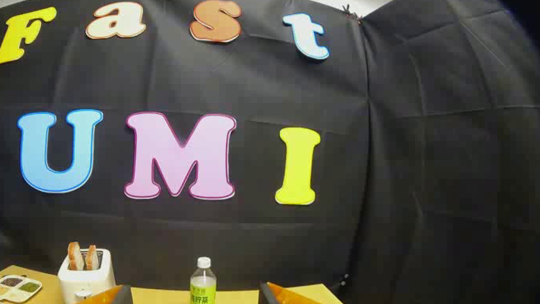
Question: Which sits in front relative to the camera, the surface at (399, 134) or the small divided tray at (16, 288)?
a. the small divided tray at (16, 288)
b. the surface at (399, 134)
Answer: a

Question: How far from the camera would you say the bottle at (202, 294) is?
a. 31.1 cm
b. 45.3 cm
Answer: b

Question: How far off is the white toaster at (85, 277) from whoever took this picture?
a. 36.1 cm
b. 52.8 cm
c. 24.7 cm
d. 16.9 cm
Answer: a

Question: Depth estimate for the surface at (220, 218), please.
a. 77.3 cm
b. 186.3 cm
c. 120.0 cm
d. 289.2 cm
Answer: a

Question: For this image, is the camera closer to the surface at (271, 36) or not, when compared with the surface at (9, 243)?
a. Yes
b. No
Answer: b

